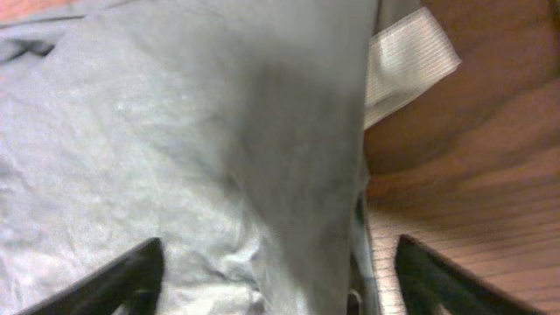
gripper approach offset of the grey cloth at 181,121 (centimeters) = 7.4
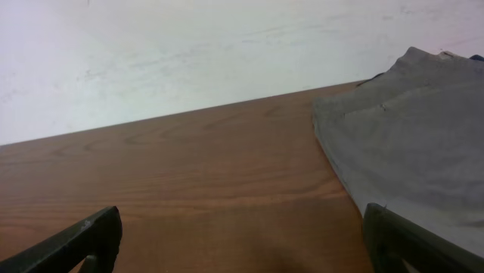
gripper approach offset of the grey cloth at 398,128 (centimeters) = 24.3
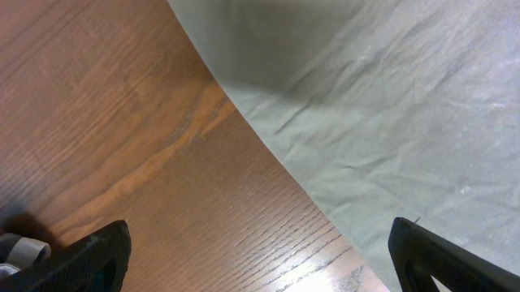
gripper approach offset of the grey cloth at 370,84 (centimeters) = 13.9
